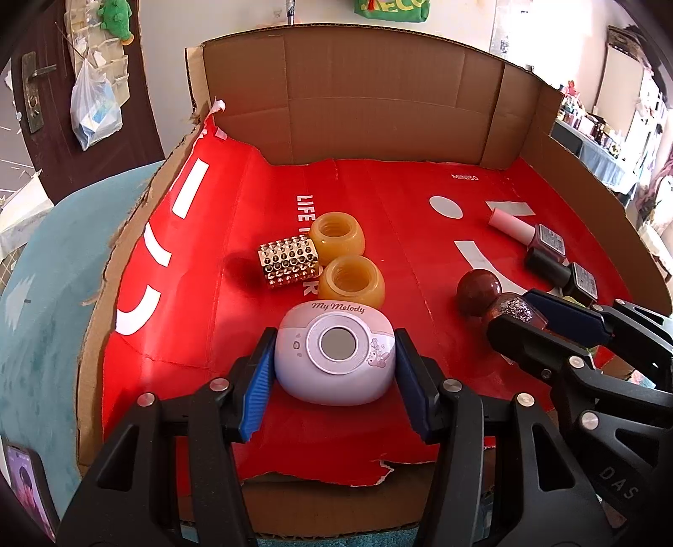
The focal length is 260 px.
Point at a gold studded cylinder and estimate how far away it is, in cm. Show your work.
Location: (288, 261)
Opposite edges: (262, 267), (317, 253)
Apparent span = sqrt((317 - 262)^2 + (267 - 253)^2) = 57 px
Real span ≈ 3.1 cm
Distance from the camera = focal length * real span / apparent span = 260 * 3.1 / 57 = 14.1 cm
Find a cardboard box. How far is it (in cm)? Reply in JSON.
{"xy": [307, 94], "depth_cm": 18.6}
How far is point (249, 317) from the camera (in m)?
0.127
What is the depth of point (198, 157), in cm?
15.9
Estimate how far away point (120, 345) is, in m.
0.068
